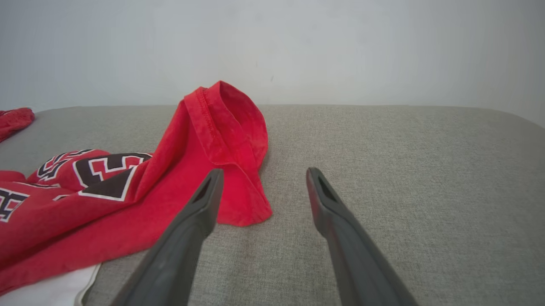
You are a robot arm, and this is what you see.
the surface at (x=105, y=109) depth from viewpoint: 38.0 cm
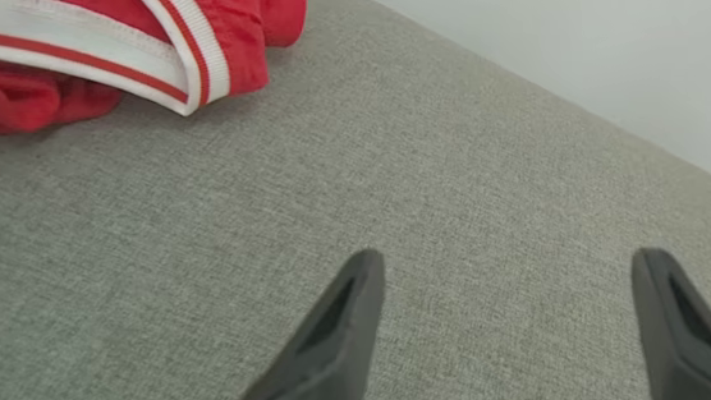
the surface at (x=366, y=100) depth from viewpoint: 29.4 cm
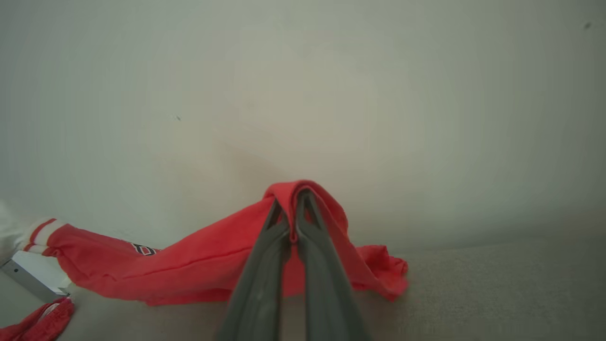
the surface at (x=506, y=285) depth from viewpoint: 20.5 cm
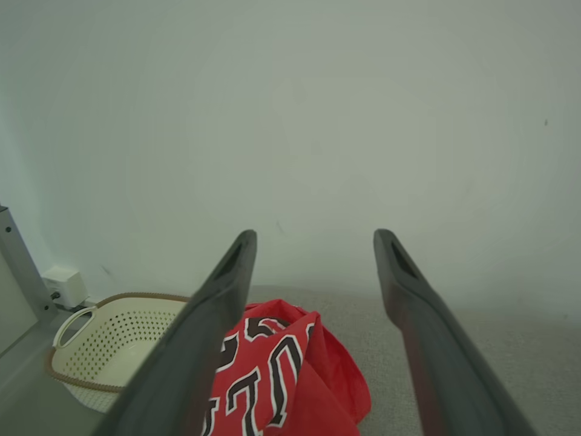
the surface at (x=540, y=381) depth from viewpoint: 26.6 cm
